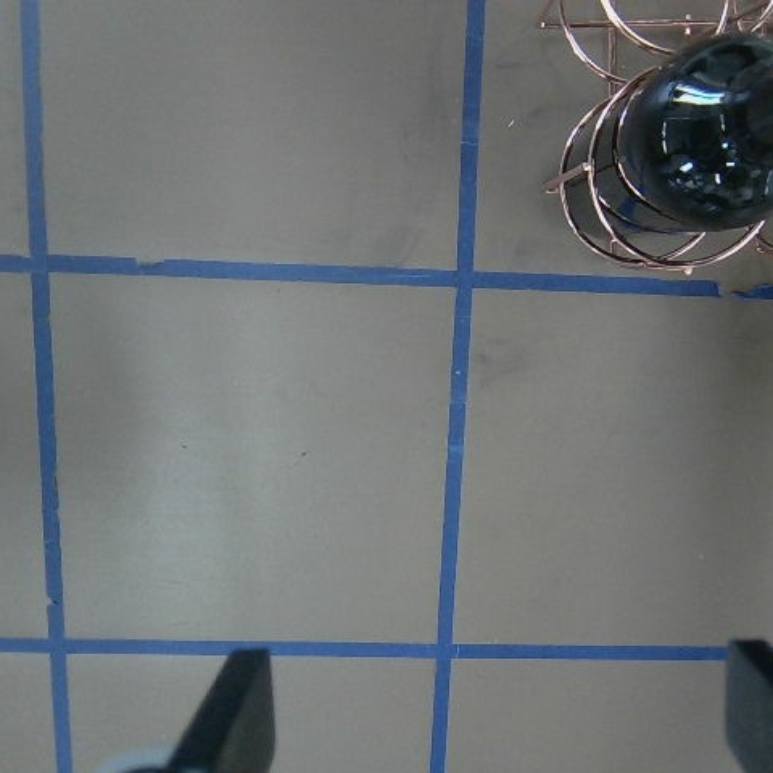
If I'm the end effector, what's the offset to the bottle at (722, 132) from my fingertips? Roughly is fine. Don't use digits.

nine centimetres right, fourteen centimetres up, eleven centimetres forward

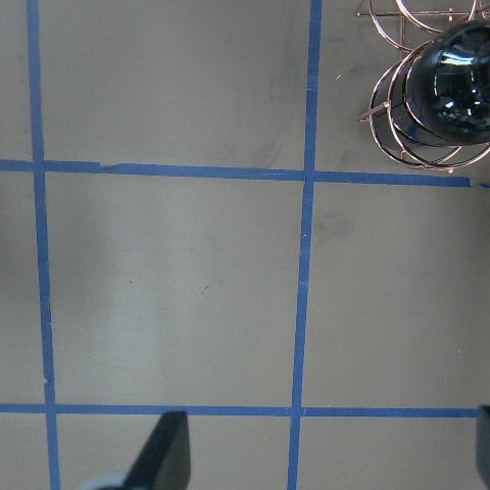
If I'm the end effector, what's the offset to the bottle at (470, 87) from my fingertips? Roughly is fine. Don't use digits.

eight centimetres right, fourteen centimetres up, eleven centimetres forward

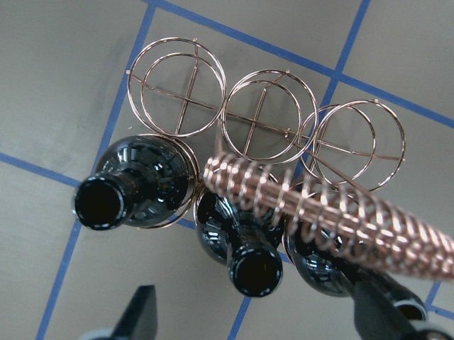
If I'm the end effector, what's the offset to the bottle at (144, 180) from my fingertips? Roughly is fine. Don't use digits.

six centimetres left, five centimetres up, four centimetres forward

